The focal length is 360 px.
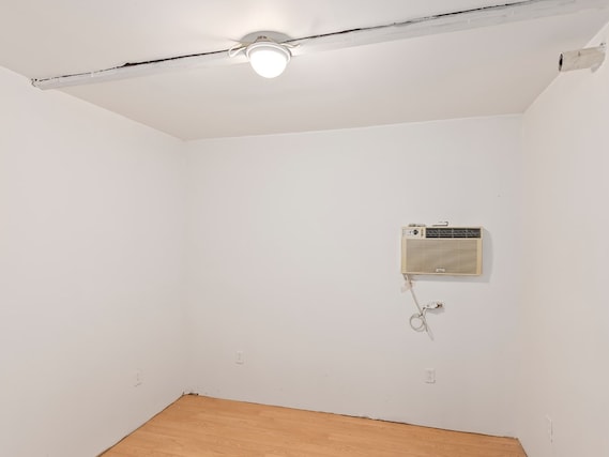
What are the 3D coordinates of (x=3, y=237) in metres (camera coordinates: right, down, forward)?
(-1.66, 0.05, 2.05)

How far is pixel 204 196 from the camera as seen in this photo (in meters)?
3.57

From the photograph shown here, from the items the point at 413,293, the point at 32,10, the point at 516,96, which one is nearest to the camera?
the point at 32,10

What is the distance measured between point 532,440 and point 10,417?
128 inches

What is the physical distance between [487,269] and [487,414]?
1.15 meters

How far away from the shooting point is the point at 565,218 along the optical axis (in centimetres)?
191

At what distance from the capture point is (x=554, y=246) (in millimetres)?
2054

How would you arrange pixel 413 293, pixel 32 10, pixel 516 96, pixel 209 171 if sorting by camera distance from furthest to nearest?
pixel 209 171, pixel 413 293, pixel 516 96, pixel 32 10

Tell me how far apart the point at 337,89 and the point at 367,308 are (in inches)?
71.1

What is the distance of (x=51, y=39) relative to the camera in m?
1.69

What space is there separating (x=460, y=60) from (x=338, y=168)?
4.82 feet

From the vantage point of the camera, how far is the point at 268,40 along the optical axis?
1.60 m

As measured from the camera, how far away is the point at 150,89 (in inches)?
90.1

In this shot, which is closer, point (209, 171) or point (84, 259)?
point (84, 259)

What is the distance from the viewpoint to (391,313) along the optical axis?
3013 millimetres

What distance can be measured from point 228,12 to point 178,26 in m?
0.27

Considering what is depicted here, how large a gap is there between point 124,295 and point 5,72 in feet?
5.44

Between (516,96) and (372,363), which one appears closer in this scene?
(516,96)

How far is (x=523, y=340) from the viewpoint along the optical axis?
2620 mm

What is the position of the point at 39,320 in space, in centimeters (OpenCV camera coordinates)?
(-161, 56, 224)

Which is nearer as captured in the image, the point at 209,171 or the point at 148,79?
the point at 148,79

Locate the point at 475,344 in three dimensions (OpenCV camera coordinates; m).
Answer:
(1.36, 0.92, 2.81)

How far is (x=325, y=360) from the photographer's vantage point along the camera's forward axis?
3.19 m
